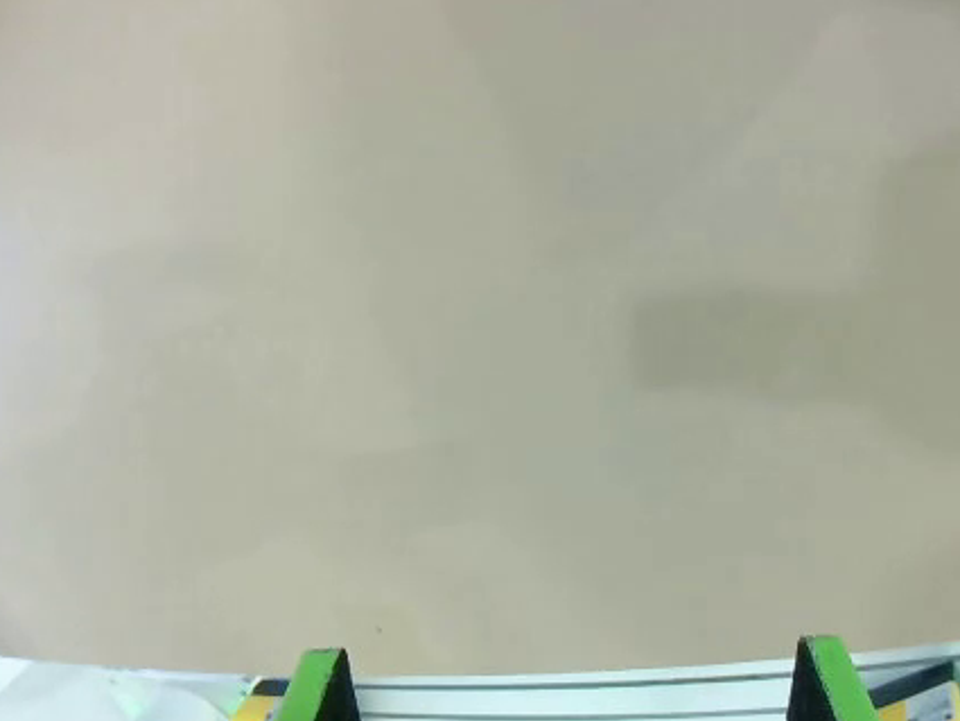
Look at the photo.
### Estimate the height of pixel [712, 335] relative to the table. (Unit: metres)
0.000 m

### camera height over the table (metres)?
0.256 m

